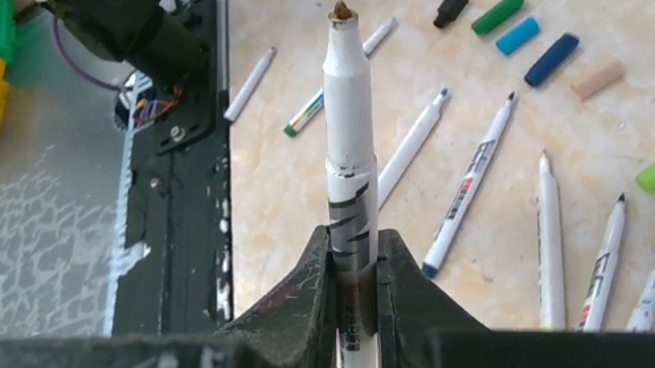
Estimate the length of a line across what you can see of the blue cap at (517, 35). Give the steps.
Physical size ≈ 3.1 cm
Edges: (500, 49), (536, 22)
Apparent size = √((536 − 500)² + (49 − 22)²) = 45 px
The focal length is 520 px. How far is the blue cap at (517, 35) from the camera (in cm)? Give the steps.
Distance from the camera = focal length × physical size ÷ apparent size = 520 × 3.1 ÷ 45 = 35.8 cm
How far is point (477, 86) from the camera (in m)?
0.368
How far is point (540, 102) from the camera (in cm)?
34.0
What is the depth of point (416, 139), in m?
0.364
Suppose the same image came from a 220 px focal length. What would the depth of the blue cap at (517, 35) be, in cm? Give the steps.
Distance from the camera = focal length × physical size ÷ apparent size = 220 × 3.1 ÷ 45 = 15.2 cm
